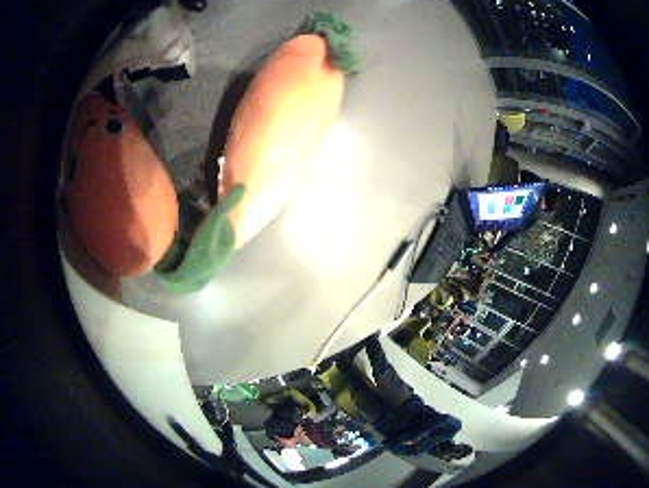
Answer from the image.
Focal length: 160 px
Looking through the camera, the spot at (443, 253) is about 403mm away.
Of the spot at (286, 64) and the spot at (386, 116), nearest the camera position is the spot at (286, 64).
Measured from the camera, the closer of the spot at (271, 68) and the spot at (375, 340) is the spot at (271, 68).
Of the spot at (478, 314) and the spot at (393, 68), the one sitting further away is the spot at (478, 314).
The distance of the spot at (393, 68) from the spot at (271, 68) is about 175mm.
